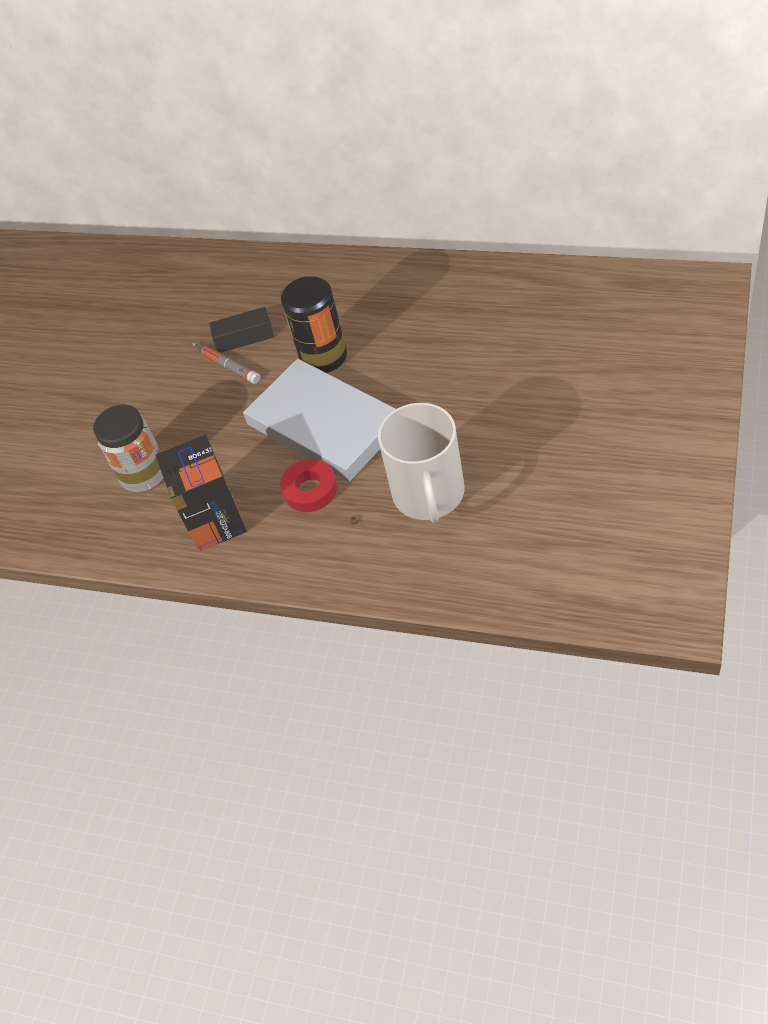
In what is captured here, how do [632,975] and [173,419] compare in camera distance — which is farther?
[632,975]

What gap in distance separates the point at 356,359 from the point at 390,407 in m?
0.13

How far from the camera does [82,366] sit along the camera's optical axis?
5.232ft

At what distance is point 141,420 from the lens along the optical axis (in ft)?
4.52

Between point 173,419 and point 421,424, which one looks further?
point 173,419

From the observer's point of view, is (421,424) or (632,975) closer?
(421,424)

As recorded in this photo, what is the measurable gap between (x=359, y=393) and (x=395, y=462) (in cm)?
20.7

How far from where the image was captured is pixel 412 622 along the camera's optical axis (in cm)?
127.4

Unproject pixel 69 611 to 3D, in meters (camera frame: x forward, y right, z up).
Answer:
(2.352, -0.658, -0.208)

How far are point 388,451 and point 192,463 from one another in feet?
0.76

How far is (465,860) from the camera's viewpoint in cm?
192.5

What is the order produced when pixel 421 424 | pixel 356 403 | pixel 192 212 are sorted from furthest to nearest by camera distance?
1. pixel 192 212
2. pixel 356 403
3. pixel 421 424

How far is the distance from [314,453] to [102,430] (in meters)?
0.26

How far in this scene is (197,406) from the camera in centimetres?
151.6

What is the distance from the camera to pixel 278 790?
2.05m

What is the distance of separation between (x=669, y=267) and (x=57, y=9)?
2.945 ft

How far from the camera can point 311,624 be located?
224.5cm

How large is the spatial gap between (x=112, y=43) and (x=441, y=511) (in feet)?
2.63

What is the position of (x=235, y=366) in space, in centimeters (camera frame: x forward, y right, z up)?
(152.8, -20.2, 19.8)

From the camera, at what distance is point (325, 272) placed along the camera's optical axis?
1632mm

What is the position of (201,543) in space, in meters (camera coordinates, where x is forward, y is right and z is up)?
(1.363, -0.221, -0.038)

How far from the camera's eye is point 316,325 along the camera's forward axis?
143.9cm

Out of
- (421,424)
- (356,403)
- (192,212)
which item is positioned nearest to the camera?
(421,424)
